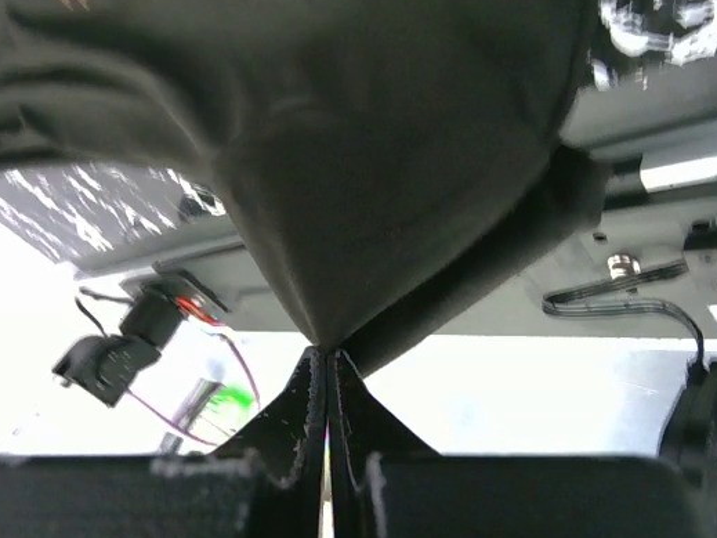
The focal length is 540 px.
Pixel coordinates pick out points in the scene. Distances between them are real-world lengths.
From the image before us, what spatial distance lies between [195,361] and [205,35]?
2.421 feet

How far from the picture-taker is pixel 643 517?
1.25 inches

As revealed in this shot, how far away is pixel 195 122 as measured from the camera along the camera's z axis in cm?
29.7

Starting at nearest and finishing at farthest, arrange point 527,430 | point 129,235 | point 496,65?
point 496,65 < point 527,430 < point 129,235

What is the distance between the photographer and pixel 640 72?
0.642 feet

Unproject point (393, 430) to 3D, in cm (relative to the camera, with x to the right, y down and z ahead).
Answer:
(0.6, 2.6, 8.8)

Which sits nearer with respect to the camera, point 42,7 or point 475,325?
point 42,7

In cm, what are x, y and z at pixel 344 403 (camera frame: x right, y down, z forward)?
(-0.3, 2.5, 10.0)

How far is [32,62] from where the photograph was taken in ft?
1.141

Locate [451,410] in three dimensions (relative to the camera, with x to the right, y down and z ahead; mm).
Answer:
(92, 142, 544)

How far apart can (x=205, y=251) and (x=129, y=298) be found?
30.4cm

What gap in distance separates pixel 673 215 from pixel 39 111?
0.414m

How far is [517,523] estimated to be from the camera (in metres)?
0.031

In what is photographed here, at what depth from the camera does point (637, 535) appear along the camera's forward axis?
0.031 m

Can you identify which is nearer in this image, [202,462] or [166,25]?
[202,462]

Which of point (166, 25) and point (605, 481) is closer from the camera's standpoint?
point (605, 481)

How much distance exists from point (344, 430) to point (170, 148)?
321 mm

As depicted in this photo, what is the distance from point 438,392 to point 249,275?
211mm

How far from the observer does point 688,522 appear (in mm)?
32

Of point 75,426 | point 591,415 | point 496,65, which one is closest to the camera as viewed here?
point 496,65

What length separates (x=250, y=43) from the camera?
253 millimetres

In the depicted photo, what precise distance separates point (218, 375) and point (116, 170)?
1.785 feet

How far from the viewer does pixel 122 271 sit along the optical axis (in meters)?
0.673
